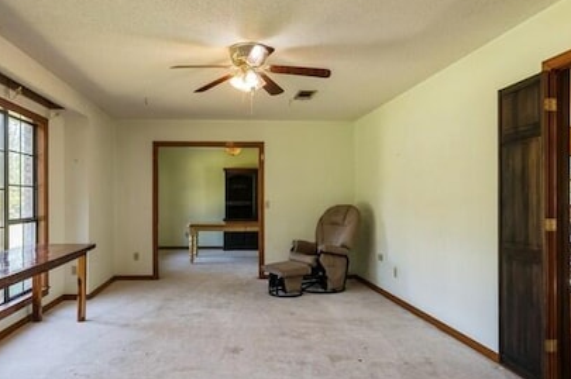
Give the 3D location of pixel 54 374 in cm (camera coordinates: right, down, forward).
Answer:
(-158, 126, 277)

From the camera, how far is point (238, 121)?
6.29 metres

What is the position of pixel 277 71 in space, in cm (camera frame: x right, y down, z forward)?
(-7, -85, 311)

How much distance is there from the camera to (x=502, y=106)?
3.25 meters

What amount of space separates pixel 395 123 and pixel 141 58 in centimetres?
302

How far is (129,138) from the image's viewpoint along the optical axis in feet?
19.9

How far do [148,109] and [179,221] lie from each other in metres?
4.79

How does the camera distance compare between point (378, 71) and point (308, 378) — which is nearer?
point (308, 378)

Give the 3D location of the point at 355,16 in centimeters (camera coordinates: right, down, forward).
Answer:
(42, -108, 274)

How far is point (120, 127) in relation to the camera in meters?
6.07

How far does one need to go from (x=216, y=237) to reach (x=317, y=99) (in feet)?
18.4

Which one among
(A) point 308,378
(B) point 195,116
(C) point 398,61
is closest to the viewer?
(A) point 308,378

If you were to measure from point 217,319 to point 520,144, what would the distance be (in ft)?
9.68

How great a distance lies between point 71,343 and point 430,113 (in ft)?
12.6

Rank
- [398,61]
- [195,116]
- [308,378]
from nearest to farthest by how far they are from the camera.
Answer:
[308,378] → [398,61] → [195,116]

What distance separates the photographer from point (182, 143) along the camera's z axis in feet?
20.2

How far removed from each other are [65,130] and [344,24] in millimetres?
3480

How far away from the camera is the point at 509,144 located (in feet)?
10.4

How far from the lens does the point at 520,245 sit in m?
3.06

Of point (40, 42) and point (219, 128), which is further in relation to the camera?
point (219, 128)

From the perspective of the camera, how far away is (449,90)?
4.00 meters

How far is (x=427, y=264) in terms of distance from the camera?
14.5 ft

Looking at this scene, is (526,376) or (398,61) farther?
(398,61)
